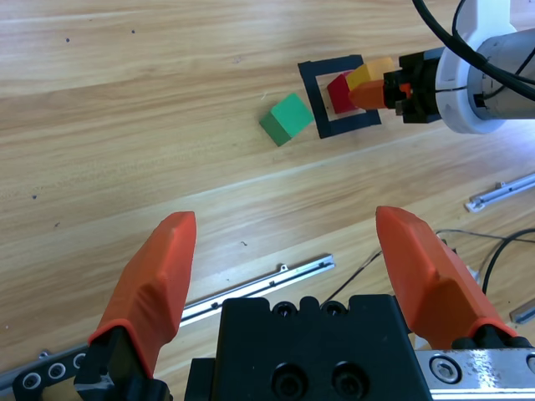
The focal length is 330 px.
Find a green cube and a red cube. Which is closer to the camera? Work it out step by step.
Green cube: at (290, 116), depth ≈ 37.0 cm
Red cube: at (338, 89), depth ≈ 41.7 cm
Depths: 37.0 < 41.7
Closer to the camera: green cube
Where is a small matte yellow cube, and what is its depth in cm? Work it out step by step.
Pixel: (370, 71)
Edges: (347, 80), (393, 64)
Apparent span = √((393 − 347)² + (80 − 64)²) = 49 px
Actual span ≈ 5.3 cm
Depth = focal length × actual span / apparent span = 330 × 5.3 / 49 = 35.7 cm
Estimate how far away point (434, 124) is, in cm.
48.9
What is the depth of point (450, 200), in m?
0.486
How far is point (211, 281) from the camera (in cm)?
36.5
